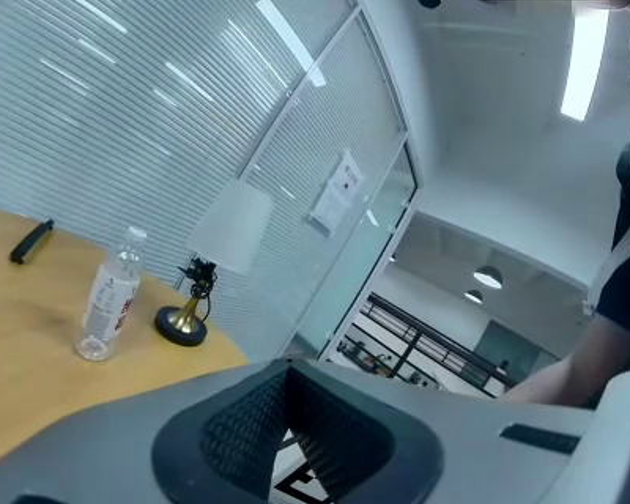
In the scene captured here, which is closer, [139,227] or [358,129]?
[139,227]

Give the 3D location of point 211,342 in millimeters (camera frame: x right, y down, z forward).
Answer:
(-261, 238, 560)

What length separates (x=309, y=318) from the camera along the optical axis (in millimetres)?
2044

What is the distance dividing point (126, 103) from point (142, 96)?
2.23 inches

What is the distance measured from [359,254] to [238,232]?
1873mm

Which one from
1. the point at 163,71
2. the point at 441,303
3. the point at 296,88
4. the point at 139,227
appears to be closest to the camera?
the point at 163,71

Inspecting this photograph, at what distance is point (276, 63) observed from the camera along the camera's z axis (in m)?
0.855

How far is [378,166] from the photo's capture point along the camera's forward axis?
182.2 cm

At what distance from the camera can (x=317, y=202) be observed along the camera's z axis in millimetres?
1450

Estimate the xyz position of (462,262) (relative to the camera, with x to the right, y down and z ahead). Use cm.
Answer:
(243.1, 18.1, 369.2)

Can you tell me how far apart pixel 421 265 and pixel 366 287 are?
2.186m

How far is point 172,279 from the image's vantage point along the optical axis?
92.5 cm

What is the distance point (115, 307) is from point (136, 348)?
0.147 m

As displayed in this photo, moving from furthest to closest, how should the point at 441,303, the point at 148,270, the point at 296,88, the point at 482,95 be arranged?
the point at 441,303
the point at 482,95
the point at 296,88
the point at 148,270

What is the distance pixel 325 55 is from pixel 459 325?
448.8 cm

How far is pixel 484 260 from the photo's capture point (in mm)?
3392

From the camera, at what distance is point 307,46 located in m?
0.916

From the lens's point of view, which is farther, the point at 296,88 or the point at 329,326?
the point at 329,326

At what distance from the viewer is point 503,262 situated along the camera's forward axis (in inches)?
124.86

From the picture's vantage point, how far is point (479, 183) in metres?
2.486

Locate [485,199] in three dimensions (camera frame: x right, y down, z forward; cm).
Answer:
(194.0, -57.3, 241.2)

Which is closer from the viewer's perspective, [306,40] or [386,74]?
[306,40]

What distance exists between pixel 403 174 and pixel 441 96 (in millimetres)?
972
